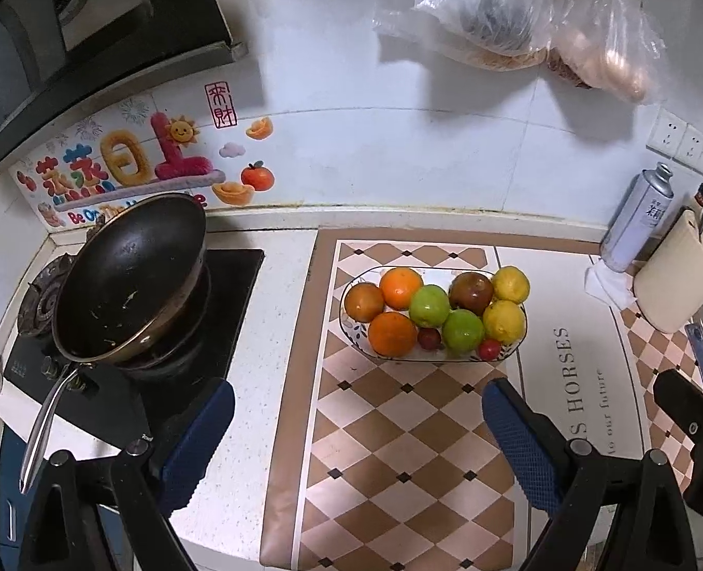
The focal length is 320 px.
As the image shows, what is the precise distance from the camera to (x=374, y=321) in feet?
1.329

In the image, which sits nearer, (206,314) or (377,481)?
(377,481)

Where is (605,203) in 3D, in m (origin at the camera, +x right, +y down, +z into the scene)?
(0.506, -0.165, 0.468)

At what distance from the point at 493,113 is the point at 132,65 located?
509mm

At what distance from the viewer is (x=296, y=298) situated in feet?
1.642

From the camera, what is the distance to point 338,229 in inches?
23.13

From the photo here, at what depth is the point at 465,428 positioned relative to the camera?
0.359 meters

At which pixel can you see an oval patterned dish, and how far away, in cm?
(354, 326), 44.4 cm

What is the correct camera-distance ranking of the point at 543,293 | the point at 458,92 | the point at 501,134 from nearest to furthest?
1. the point at 458,92
2. the point at 501,134
3. the point at 543,293

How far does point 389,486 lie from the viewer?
1.060 ft

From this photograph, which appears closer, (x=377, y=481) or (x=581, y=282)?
(x=377, y=481)

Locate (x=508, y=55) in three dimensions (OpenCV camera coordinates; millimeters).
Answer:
(178, -264, 260)

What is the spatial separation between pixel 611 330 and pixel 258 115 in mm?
685

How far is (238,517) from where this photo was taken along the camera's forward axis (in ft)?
0.986

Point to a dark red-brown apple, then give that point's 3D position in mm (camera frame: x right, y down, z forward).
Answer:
[470, 294], at (163, 11, 414)

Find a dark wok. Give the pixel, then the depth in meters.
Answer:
(131, 274), 0.464 meters

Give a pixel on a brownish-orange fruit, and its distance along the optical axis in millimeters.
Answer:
(363, 300), 418 millimeters

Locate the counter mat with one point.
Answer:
(406, 445)

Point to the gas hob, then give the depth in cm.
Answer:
[111,393], 39.6 cm

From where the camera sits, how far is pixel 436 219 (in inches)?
21.82

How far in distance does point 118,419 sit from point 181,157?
0.462 meters

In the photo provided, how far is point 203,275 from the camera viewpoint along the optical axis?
0.452m

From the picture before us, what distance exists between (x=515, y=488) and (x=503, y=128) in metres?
0.506
